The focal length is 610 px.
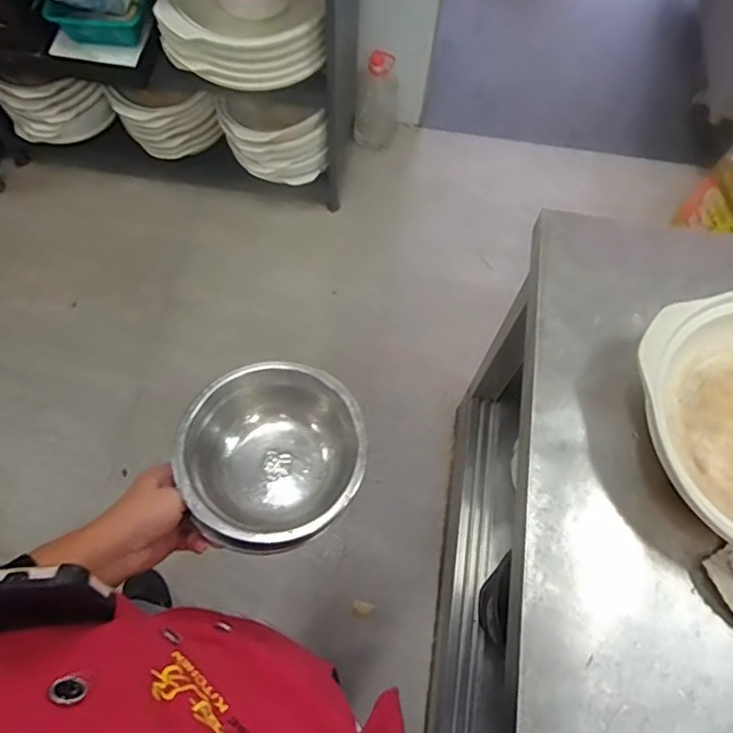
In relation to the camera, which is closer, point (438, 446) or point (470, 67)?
point (438, 446)

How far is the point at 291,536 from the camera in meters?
0.54

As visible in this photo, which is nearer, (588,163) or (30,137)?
(30,137)

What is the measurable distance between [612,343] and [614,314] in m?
0.05

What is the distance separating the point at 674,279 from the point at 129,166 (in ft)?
5.23

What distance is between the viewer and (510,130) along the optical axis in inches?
80.58

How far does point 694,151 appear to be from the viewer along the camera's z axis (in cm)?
212.5

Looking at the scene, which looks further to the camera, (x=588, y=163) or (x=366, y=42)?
(x=588, y=163)

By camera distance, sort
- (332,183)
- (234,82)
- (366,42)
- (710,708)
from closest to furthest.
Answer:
(710,708), (234,82), (366,42), (332,183)

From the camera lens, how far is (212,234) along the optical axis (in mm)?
1857

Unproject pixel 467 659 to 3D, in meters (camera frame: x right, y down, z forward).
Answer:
(0.204, 0.590, 1.235)

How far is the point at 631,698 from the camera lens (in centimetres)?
65.3

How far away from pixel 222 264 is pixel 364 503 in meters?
0.83

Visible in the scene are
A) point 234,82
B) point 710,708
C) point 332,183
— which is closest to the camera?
point 710,708

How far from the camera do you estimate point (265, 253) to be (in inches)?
73.28

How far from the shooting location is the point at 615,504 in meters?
0.73

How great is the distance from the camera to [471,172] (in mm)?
1978

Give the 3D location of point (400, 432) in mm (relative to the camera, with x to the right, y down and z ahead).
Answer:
(90, 175, 1615)

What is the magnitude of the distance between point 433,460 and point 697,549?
0.91 m

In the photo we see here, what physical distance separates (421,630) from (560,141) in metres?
1.58

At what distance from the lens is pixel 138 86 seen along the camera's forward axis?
162.4 centimetres

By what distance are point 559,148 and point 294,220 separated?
91.3cm

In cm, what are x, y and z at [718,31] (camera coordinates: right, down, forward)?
(111.4, -105.9, 193.8)
